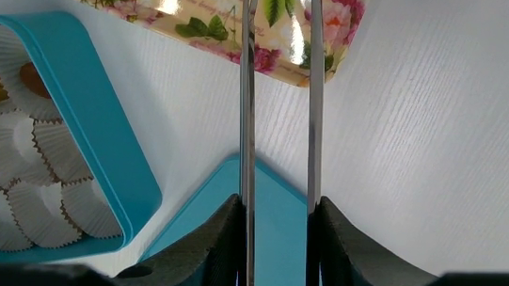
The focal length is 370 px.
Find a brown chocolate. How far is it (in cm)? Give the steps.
Position in the image: (28, 74)
Edges: (23, 65), (40, 96)
Apparent size = sqrt((40 - 23)^2 + (96 - 65)^2) = 35 px
Real size: about 2.6 cm
Distance from the camera = focal length * real size / apparent size = 370 * 2.6 / 35 = 27.5 cm
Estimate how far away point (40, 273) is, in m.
0.034
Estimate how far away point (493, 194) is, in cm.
28.4
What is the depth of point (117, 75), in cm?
28.9
